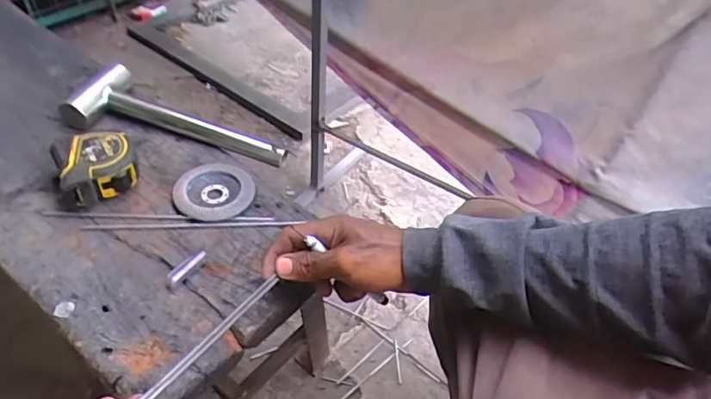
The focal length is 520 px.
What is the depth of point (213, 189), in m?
0.550
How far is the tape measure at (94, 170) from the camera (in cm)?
53.7
